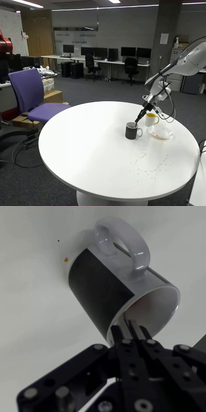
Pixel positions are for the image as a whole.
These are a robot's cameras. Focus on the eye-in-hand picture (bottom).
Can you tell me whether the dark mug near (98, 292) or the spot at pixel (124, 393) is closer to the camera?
spot at pixel (124, 393)
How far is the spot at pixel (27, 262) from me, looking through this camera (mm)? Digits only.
201
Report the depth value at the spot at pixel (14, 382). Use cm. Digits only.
32.6
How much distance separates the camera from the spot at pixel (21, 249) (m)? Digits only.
0.189
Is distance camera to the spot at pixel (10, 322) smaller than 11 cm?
no
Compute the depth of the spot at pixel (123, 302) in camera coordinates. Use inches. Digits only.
6.8
